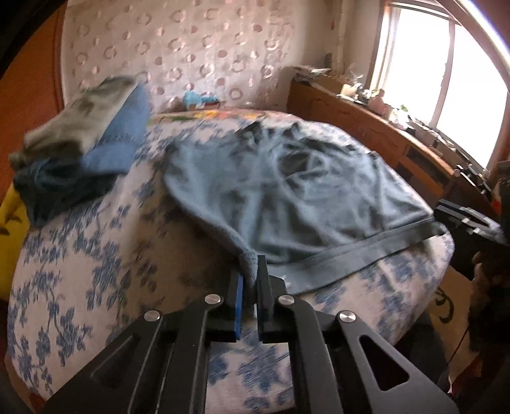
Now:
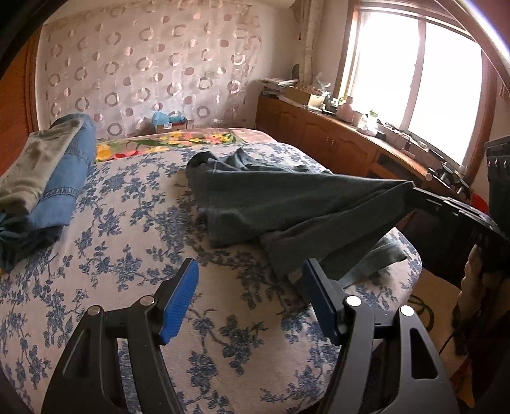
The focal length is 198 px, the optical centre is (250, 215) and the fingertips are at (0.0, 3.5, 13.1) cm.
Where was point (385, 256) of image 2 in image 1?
[428, 228]
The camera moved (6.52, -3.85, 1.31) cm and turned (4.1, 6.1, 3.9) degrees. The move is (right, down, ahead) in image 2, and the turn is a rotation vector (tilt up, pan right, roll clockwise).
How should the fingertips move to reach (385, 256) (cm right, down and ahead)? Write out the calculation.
Match in image 1: (428, 228)
Lens distortion: too large to triangulate
Estimated depth ~ 21.5 cm
Right of the camera ~ 18.1 cm
Down from the camera ~ 5.4 cm
From the fingertips = (right, down, depth) - fingertips = (18.1, 5.4, 21.5) - (0.0, 3.5, 13.1) = (18.1, 1.9, 8.4) cm
Between the fingers? no
